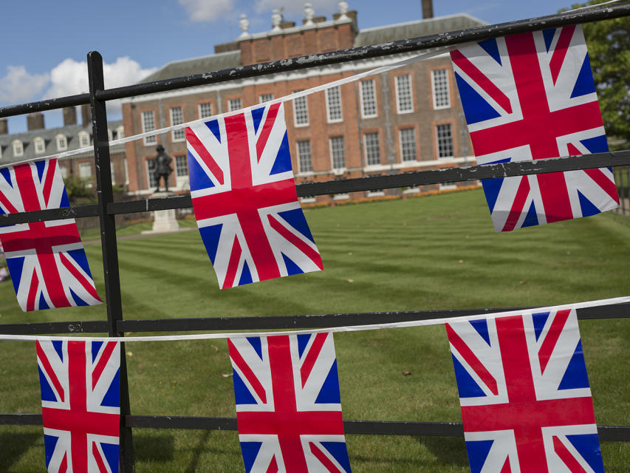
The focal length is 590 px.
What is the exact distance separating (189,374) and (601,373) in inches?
125

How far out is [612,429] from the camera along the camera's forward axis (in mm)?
2054

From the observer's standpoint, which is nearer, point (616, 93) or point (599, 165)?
point (599, 165)

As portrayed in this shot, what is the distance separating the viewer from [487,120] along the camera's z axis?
2138 mm

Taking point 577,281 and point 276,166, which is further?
point 577,281

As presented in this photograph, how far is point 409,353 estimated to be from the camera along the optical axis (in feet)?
16.5

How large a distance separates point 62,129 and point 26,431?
2843 inches

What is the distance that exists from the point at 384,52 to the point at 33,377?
4564mm

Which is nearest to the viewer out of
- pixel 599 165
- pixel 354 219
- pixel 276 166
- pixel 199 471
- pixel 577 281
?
pixel 599 165

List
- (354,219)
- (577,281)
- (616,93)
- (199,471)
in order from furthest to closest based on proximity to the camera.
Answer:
(616,93)
(354,219)
(577,281)
(199,471)

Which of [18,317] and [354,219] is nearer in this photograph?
[18,317]

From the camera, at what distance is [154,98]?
170ft

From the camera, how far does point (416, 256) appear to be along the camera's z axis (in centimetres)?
1176

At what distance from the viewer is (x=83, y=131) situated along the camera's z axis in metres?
66.8

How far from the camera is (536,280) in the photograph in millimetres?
8088

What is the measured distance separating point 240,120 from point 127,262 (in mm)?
13846

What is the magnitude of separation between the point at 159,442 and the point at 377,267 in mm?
7457

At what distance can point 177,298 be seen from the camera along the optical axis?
9.07 meters

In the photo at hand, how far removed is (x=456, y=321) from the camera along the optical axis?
6.79 feet

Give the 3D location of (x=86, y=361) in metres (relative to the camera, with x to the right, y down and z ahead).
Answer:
(-1.00, 0.54, 2.56)

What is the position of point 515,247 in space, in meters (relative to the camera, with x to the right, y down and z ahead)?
(3.94, 0.22, 11.66)

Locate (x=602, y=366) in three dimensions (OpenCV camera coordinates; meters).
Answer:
(2.10, 0.95, 4.36)

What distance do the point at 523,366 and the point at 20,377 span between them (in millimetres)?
4730
